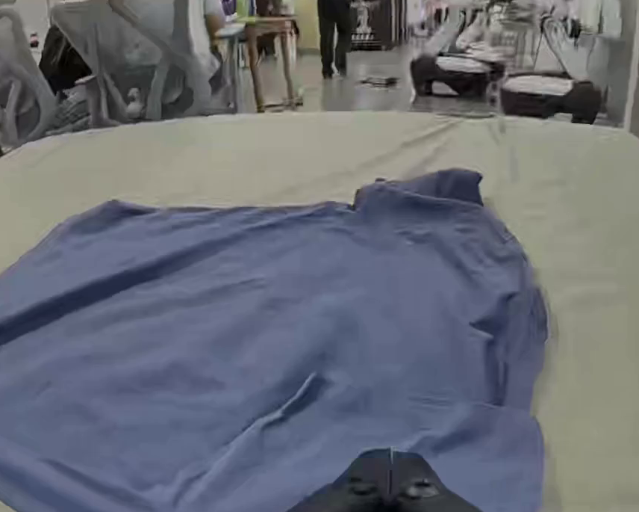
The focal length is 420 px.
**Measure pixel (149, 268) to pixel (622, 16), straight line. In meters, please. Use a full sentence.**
The vector from pixel (149, 268) to pixel (622, 16) has a length of 3.624 m.

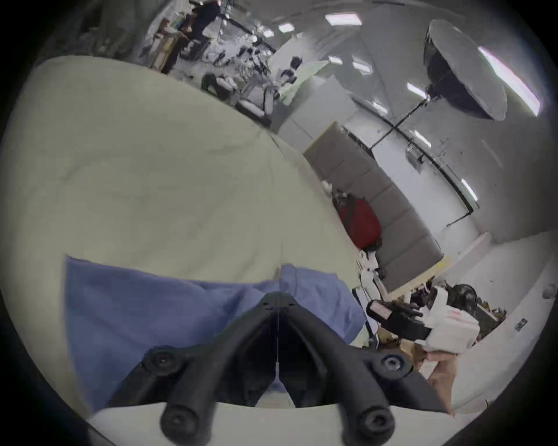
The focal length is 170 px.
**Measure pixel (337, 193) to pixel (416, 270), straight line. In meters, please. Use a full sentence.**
The vector from pixel (337, 193) to pixel (416, 270) has a length of 0.599 m.

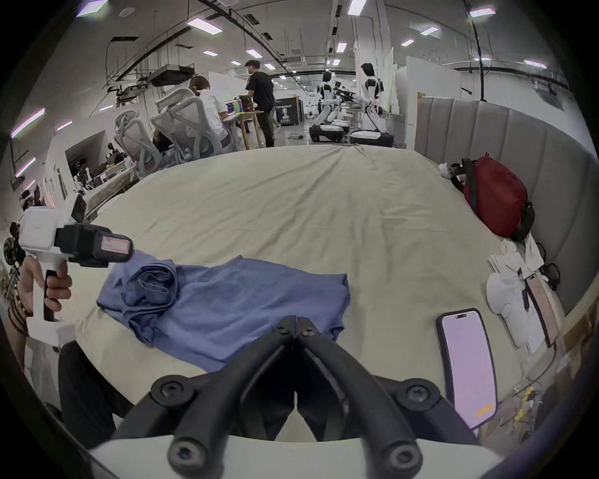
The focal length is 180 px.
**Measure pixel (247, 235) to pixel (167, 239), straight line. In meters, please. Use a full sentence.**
The vector from pixel (247, 235) to pixel (167, 239) has a length of 0.204 m.

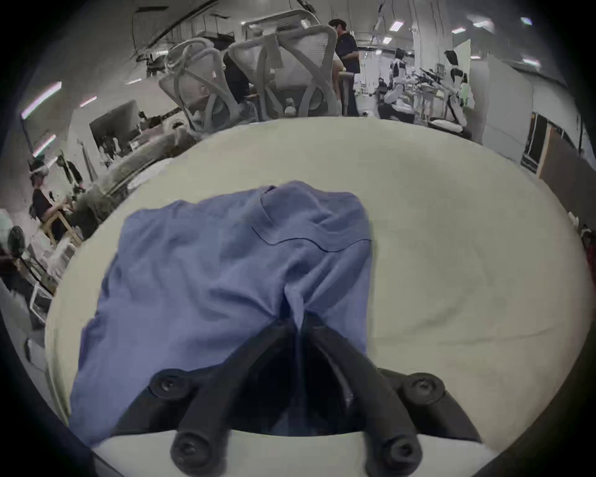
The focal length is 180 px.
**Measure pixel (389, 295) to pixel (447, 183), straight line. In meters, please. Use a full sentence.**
The vector from pixel (389, 295) to pixel (447, 183) has a length of 0.254 m.

